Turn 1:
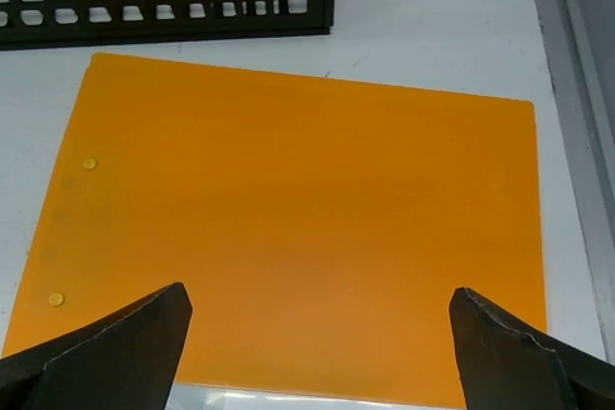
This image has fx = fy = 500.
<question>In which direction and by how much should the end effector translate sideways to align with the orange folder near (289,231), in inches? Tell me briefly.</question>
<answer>About 1.0 in to the left.</answer>
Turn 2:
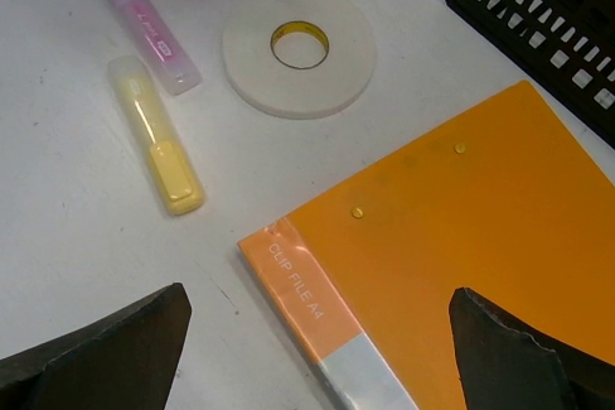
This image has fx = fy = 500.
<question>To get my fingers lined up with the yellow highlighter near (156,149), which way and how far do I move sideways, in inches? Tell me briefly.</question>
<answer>Approximately 4.3 in to the left.</answer>
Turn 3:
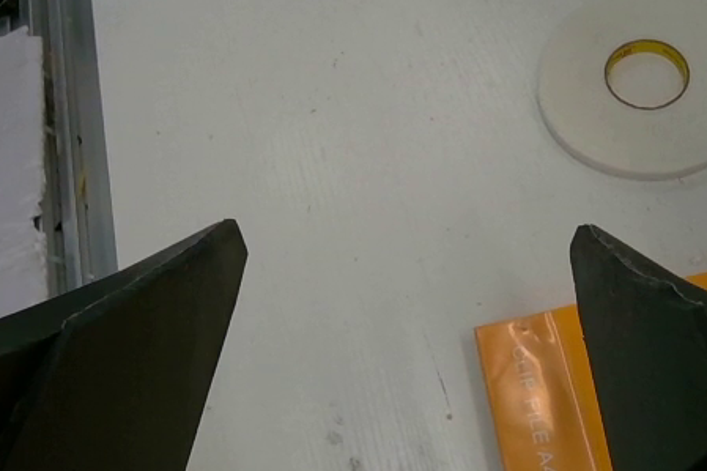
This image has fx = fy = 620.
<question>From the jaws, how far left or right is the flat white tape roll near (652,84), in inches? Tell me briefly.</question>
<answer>Close to 4.7 in to the right.</answer>
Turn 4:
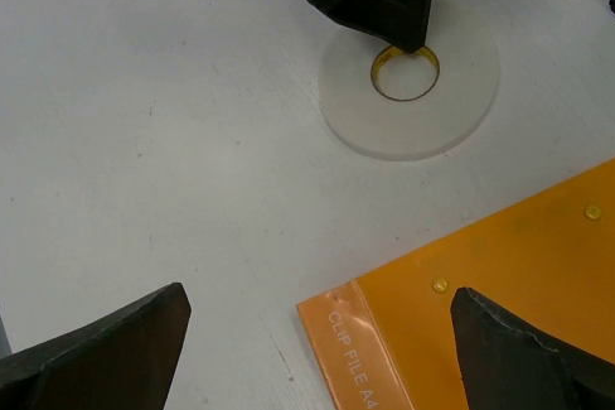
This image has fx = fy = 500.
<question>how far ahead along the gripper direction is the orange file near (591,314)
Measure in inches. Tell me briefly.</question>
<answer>1.8 in more.</answer>
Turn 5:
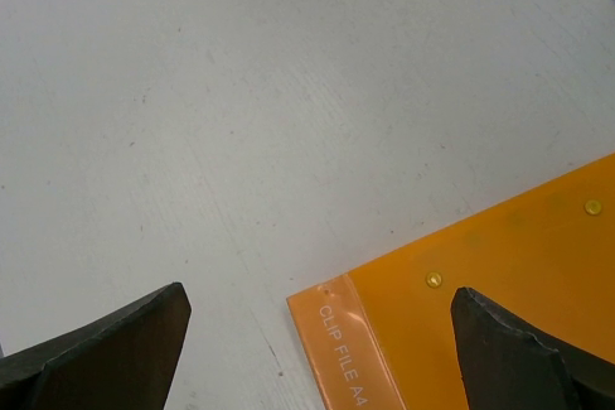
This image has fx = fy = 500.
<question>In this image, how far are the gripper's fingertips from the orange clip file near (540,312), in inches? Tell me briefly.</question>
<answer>About 5.4 in straight-line.</answer>
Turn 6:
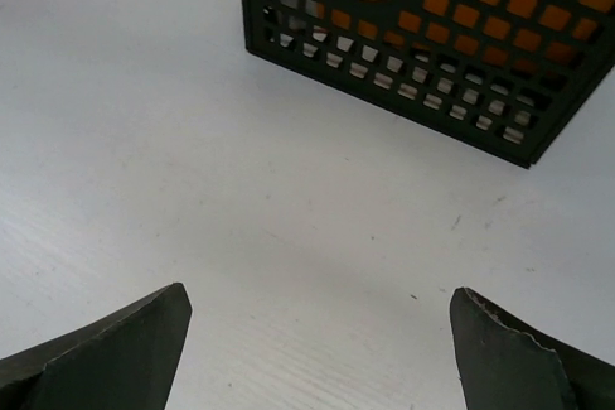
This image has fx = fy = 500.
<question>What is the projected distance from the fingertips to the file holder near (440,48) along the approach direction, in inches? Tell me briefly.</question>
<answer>9.2 in from the fingertips.</answer>
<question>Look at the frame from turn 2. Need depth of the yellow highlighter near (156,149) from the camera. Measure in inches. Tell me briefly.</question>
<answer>Around 12.2 in.</answer>
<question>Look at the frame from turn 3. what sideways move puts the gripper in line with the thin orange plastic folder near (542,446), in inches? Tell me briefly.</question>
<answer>2.0 in to the right to line up with the thin orange plastic folder near (542,446).</answer>
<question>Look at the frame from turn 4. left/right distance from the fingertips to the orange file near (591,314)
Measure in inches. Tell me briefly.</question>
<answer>5.1 in to the right or so.</answer>
